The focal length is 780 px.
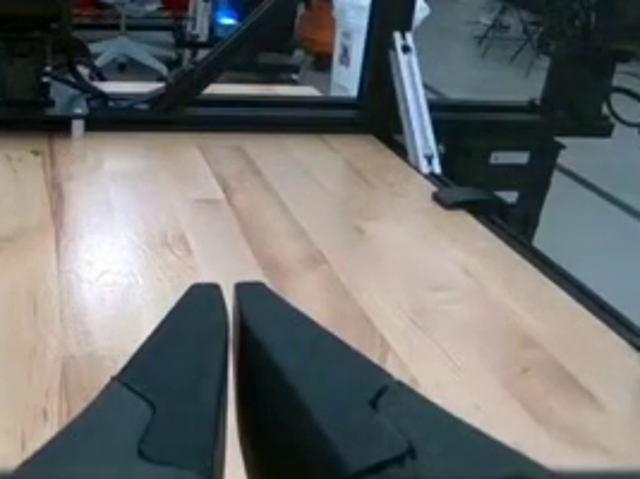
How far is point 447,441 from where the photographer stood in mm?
68

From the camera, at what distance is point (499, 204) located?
2.249 feet

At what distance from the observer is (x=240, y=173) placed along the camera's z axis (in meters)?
0.676

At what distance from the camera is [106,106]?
739 mm

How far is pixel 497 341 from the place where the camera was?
0.485m

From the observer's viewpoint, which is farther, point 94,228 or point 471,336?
point 94,228

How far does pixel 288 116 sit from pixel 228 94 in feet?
0.238

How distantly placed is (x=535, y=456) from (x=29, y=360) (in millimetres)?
251

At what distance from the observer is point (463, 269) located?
567 mm

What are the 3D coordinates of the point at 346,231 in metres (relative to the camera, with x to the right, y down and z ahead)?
(0.016, -0.007, 0.597)

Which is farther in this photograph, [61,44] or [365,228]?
[61,44]

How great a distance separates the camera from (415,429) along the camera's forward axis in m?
0.069

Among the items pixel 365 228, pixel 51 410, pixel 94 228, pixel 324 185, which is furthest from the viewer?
pixel 324 185

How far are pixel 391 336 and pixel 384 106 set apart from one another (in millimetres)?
391

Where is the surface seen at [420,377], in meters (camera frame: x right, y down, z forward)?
(0.050, 0.073, 0.437)

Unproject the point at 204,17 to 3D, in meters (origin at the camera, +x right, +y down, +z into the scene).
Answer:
(-0.566, -1.087, 3.722)

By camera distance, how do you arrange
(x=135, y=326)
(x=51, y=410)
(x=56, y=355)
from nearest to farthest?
1. (x=51, y=410)
2. (x=56, y=355)
3. (x=135, y=326)

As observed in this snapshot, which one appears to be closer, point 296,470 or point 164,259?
point 296,470

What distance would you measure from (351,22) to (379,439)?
338.0 cm

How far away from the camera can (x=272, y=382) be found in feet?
0.274

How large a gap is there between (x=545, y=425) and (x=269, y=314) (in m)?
0.355

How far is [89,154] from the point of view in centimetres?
66.8

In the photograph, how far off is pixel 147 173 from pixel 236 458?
35.1 cm
